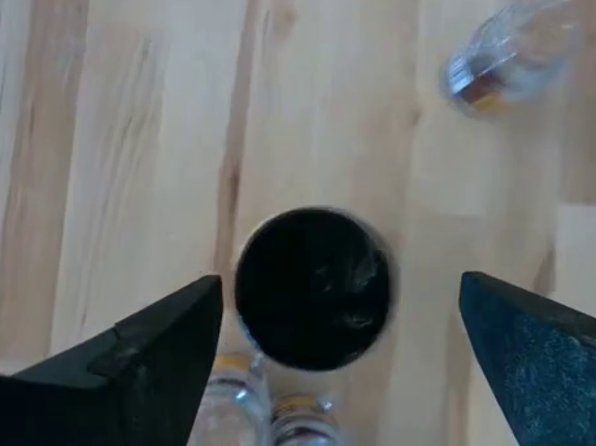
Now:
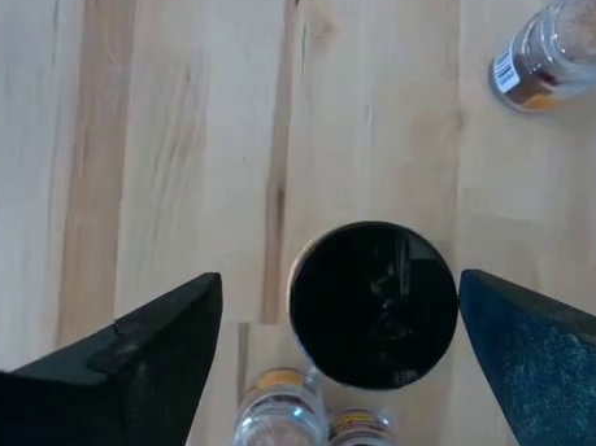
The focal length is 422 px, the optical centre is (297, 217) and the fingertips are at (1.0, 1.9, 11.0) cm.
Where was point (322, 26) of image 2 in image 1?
[284, 14]
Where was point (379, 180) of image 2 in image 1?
[333, 170]
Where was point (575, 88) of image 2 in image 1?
[520, 92]
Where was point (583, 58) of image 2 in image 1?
[529, 65]
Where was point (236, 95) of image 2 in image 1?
[195, 77]
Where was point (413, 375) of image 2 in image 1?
[354, 355]
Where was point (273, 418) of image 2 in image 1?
[216, 400]
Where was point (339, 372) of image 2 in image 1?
[285, 357]
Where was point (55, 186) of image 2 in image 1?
out of view
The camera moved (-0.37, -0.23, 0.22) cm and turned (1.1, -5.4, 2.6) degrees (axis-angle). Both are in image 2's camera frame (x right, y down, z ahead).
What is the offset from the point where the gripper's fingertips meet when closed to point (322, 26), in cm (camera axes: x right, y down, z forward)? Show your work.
Same point in image 1: (284, 14)
Lens distortion: small
With the camera's turn undone = (284, 14) rotated by (-1.1, 5.4, -2.6) degrees = (315, 24)
Shift in x = 315 - 322 = -7 px, too small to triangulate
Depth ~ 22.6 cm
Right of the camera = (x - centre x) * depth / focal length = (322 - 297) * 22.6 / 422 = 1.3 cm
Down from the camera = (y - centre y) * depth / focal length = (26 - 217) * 22.6 / 422 = -10.2 cm
Offset = (right, down, depth) - fingertips = (1.3, -10.2, 22.6) - (1.0, 1.9, 11.0) = (0.3, -12.1, 11.6) cm
Is that point where the fingertips would close? no
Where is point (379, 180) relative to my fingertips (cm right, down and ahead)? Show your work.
Same point in image 1: (333, 170)
Lens distortion: small
With the camera's turn undone = (333, 170) rotated by (-1.1, 5.4, -2.6) degrees = (371, 175)
Shift in x = 371 - 379 = -8 px, too small to triangulate
Depth ~ 22.0 cm
Right of the camera = (x - centre x) * depth / focal length = (379 - 297) * 22.0 / 422 = 4.3 cm
Down from the camera = (y - centre y) * depth / focal length = (180 - 217) * 22.0 / 422 = -1.9 cm
Offset = (right, down, depth) - fingertips = (4.3, -1.9, 22.0) - (1.0, 1.9, 11.0) = (3.3, -3.8, 11.0) cm
Is that point where the fingertips would close? no
